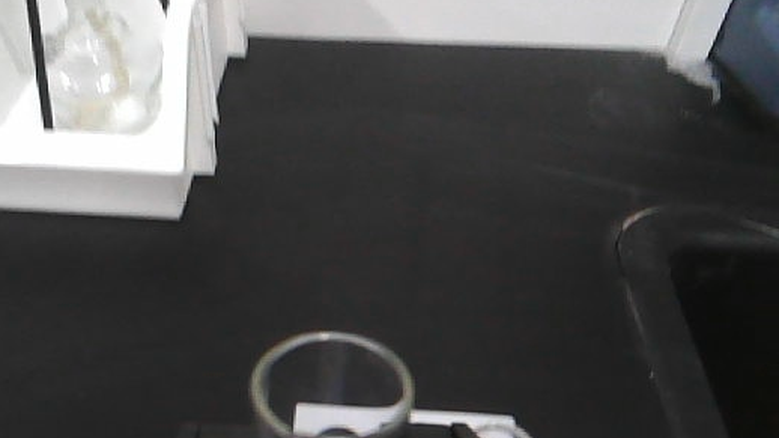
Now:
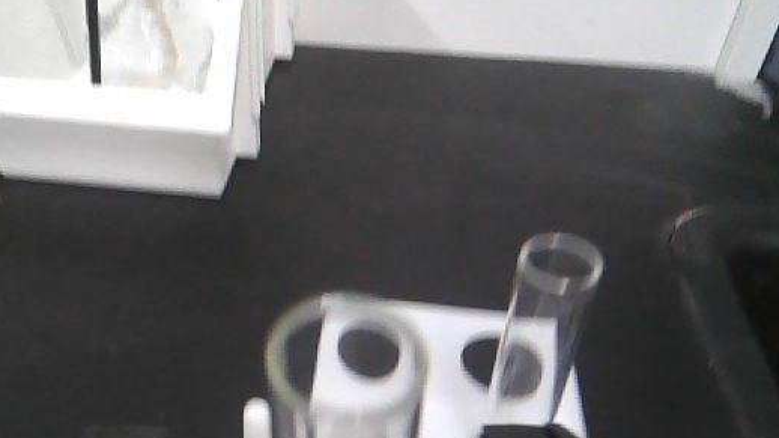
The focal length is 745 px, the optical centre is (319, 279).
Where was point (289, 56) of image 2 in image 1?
[242, 54]
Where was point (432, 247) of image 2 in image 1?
[388, 266]
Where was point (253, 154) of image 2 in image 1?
[210, 172]
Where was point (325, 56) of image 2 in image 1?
[279, 50]
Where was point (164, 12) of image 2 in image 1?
[111, 34]
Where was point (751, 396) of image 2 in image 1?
[688, 410]
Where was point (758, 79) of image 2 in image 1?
[709, 59]
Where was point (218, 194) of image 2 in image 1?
[178, 216]
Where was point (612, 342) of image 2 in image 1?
[560, 360]
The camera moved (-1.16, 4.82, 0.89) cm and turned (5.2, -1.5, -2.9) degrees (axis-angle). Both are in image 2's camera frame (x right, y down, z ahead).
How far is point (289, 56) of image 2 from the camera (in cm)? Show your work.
Match in image 1: (242, 54)
Lens distortion: small
Corrected for the turn = (242, 54) rotated by (-5.2, 1.5, 2.9) degrees = (273, 123)
Disparity in y = 123 - 56 = 67 px
Pixels from centre = 123 - 279 = -156 px
Depth = (focal length * move down - pixels from centre * move ahead) / disparity = (745 * 4.82 - (-156) * 0.89) / 67 = (3590.9 - (-138.84)) / 67 = 3729.74 / 67 = 55.7 cm
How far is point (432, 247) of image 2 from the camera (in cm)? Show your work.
Match in image 1: (388, 266)
Lens distortion: small
Corrected for the turn = (388, 266) rotated by (-5.2, 1.5, 2.9) degrees = (407, 338)
Disparity in y = 338 - 247 = 91 px
Pixels from centre = 338 - 279 = 59 px
Depth = (focal length * move down - pixels from centre * move ahead) / disparity = (745 * 4.82 - 59 * 0.89) / 91 = (3590.9 - 52.51) / 91 = 3538.39 / 91 = 38.9 cm
